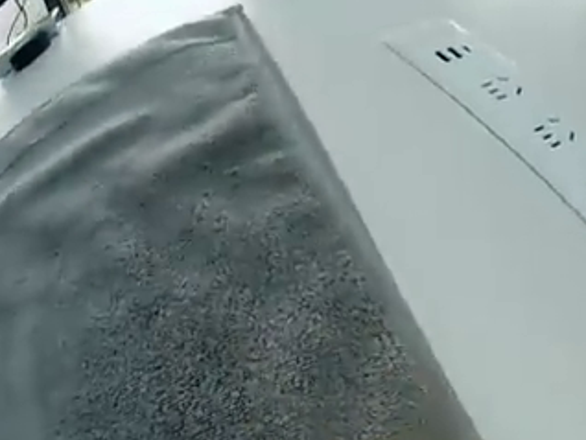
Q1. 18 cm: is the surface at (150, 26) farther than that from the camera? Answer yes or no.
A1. yes

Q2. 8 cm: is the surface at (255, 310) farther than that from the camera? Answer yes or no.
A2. yes

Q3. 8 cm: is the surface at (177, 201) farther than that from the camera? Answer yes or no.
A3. yes

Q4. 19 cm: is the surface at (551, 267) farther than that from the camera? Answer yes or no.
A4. no

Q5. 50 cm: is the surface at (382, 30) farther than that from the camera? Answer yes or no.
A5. no

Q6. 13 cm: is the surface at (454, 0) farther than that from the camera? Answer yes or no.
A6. yes

